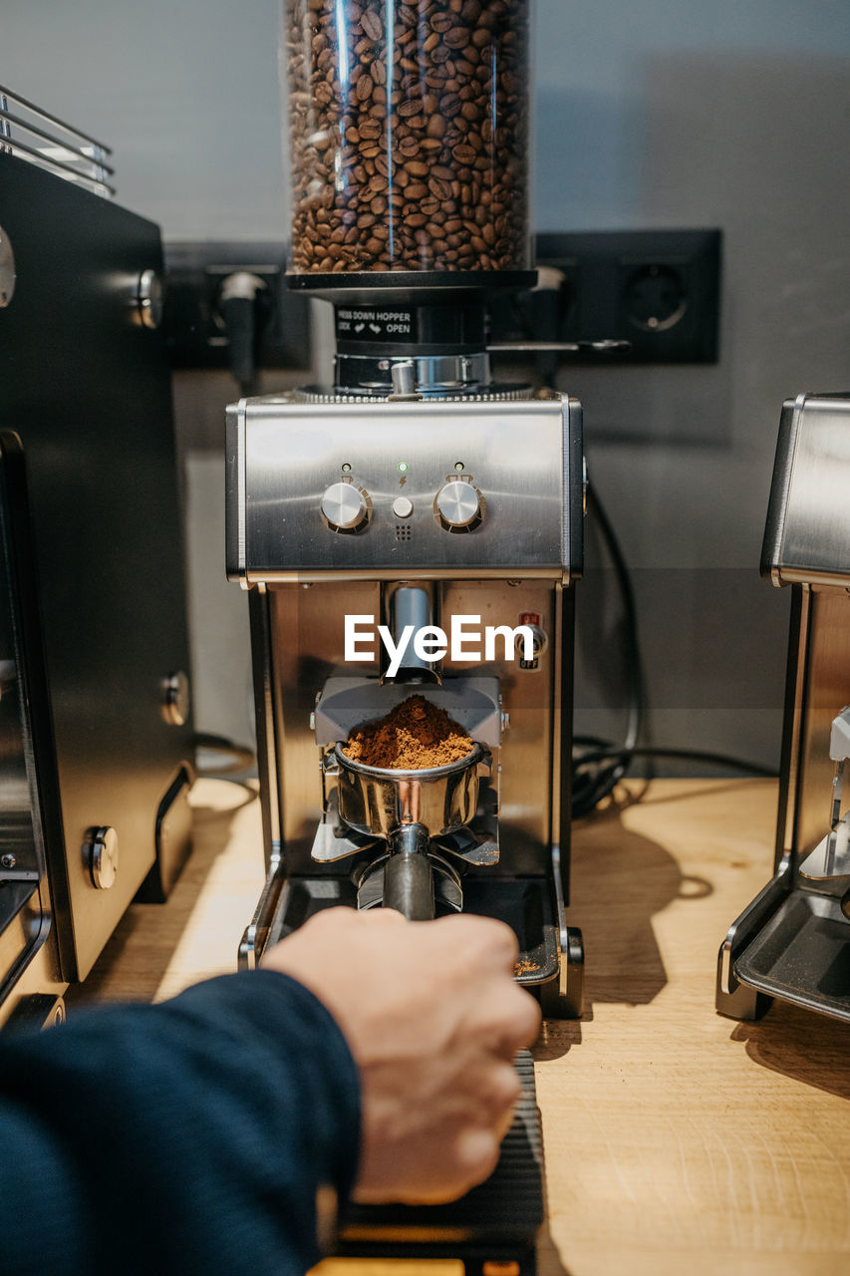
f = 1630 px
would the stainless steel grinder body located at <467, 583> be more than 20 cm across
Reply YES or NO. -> NO
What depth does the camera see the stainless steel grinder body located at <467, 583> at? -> 74.8 cm
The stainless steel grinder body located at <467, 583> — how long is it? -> 28.0 cm
